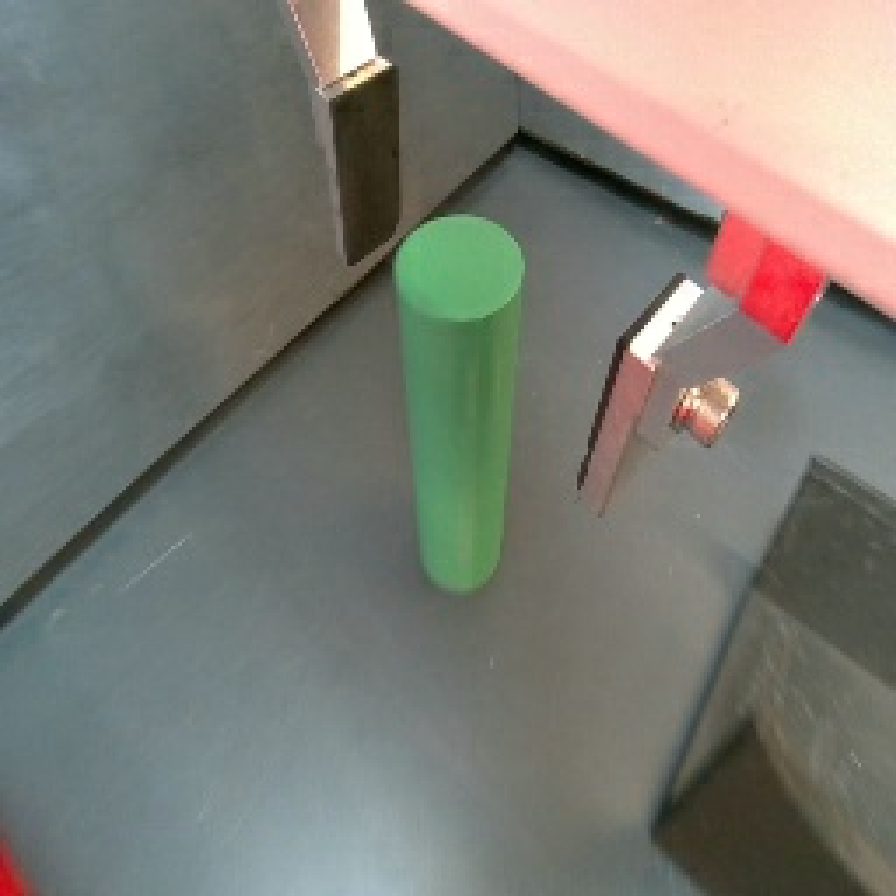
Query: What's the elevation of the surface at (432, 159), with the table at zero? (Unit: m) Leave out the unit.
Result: 0.023
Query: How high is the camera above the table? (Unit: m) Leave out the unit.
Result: 0.185
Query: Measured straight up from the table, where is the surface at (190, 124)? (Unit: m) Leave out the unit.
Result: 0.070
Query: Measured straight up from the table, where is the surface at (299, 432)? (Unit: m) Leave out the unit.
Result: 0.000
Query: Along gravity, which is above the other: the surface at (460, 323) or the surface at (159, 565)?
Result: surface at (460, 323)
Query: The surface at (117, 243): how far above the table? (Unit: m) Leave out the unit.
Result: 0.056
